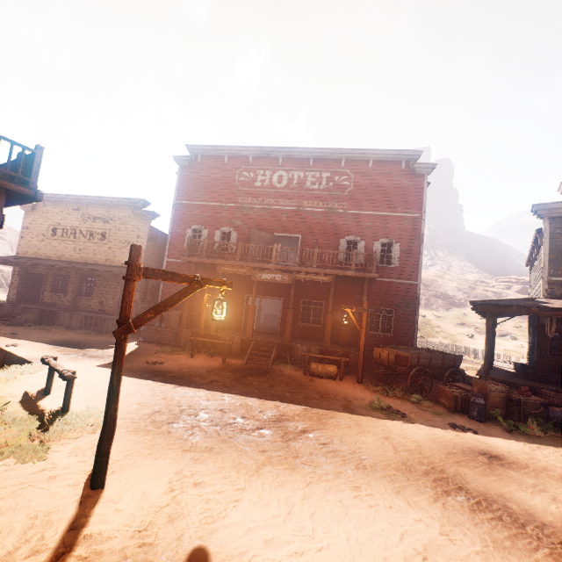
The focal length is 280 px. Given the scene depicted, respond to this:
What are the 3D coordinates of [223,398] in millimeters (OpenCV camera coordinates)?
(-1632, 3326, 7973)

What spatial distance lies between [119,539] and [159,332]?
43.4 ft

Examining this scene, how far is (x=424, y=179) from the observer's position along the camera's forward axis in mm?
16859

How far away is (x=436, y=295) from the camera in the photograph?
50.2 metres

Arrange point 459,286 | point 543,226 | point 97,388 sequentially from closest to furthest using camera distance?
point 97,388
point 543,226
point 459,286

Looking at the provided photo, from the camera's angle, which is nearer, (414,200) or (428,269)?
(414,200)

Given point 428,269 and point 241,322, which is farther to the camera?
point 428,269

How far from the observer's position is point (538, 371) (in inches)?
413

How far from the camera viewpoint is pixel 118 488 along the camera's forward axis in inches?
152

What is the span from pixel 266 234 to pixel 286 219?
66.2 inches

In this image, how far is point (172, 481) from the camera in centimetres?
414

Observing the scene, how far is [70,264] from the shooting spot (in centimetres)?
1780

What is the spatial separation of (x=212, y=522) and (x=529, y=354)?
1894 cm

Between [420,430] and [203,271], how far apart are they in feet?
48.2

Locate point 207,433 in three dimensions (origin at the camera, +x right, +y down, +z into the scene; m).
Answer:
(-1.51, 3.13, 5.77)

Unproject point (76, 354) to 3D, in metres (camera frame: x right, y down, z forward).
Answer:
(-8.05, 2.89, 11.09)

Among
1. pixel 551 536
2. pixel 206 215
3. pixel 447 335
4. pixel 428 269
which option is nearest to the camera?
pixel 551 536

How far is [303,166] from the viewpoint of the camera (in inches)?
710

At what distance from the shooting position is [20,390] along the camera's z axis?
271 inches

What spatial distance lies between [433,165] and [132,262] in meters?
18.0

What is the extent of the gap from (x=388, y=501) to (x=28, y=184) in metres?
9.78

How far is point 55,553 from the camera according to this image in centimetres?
283

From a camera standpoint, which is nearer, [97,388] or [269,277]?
[97,388]
